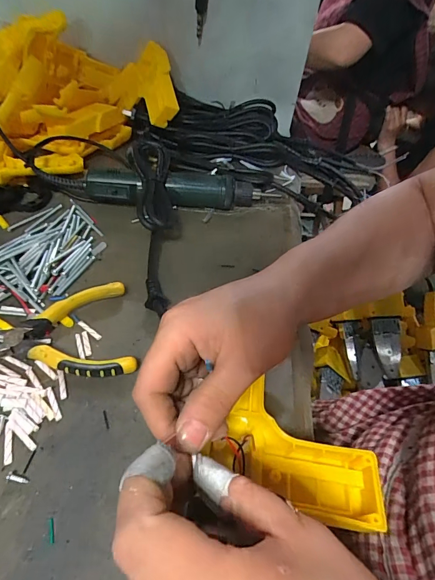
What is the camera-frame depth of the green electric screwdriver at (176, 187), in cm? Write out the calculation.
Opposite edges: (84, 185), (260, 192)
True span across the line of sight: about 22.6 cm
Span in the image = sqrt((260 - 84)^2 + (192 - 185)^2) = 176 px
Focal length: about 360 px
Distance from the camera = focal length * true span / span in the image = 360 * 22.6 / 176 = 46.2 cm
